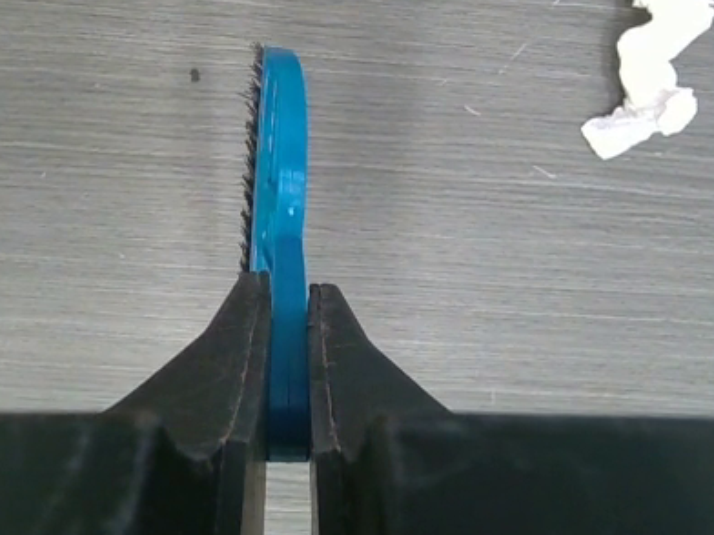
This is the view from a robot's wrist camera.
Q1. Looking at this photo, is the point at (481, 437) farther from the camera than the point at (219, 206)?
A1. No

Q2. How far does the point at (168, 262) lie from the point of view of this shot?
A2. 336 millimetres

Q3. Tell me: the point at (401, 30) or the point at (252, 353), which is nearer the camera?
A3. The point at (252, 353)

Q4. Tell me the distance from the viewpoint to the point at (483, 339).
A4. 362 millimetres

Q5. Along the viewing direction, how far away is the point at (662, 333)?
A5. 374 millimetres

Q6. Now find how far the point at (481, 437) is from the point at (219, 206).
A6. 312 millimetres

